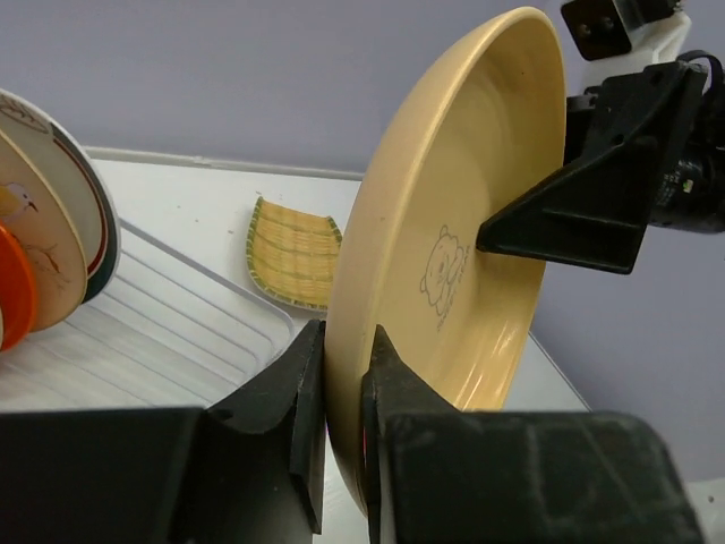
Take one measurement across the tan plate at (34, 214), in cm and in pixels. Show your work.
True size ≈ 14.2 cm
Opposite edges: (14, 144), (66, 316)
Size in pixels = √((66 - 14)² + (316 - 144)²) = 180 px
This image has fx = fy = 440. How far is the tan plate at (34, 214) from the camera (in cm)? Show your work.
Depth = focal length × true size / size in pixels = 440 × 14.2 / 180 = 34.7 cm
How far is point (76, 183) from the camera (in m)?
0.35
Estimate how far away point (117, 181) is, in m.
0.60
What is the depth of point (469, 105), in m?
0.17
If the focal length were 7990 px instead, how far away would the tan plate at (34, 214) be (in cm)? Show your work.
Depth = focal length × true size / size in pixels = 7990 × 14.2 / 180 = 630.3 cm
